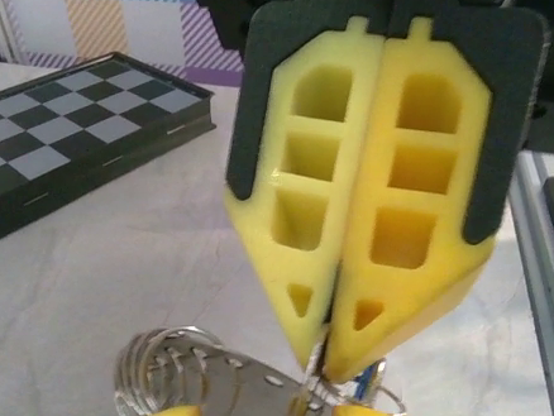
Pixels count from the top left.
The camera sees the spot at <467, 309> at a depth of 36.7 cm.
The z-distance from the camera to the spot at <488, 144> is 8.6 cm.
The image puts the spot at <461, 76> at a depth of 8.8 cm.
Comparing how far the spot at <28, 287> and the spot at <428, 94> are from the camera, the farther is the spot at <28, 287>.
